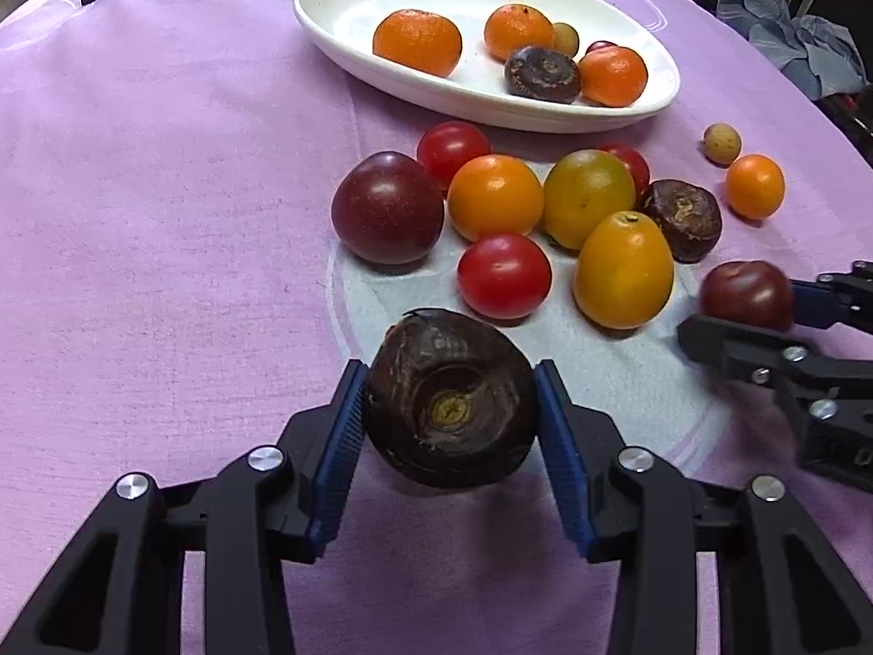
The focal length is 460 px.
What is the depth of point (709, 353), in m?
0.141
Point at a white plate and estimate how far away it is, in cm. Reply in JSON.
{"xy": [342, 0], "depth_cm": 27.7}
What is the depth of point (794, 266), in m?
0.205
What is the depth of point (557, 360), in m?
0.152
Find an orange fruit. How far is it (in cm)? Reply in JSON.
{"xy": [420, 40], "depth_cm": 20.3}
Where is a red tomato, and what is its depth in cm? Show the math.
Location: (503, 275)
Edge pixels: (457, 276), (552, 276)
Apparent size = 552 - 457 = 95 px
Real size ≈ 3.2 cm
Depth = focal length * real size / apparent size = 460 * 3.2 / 95 = 15.5 cm
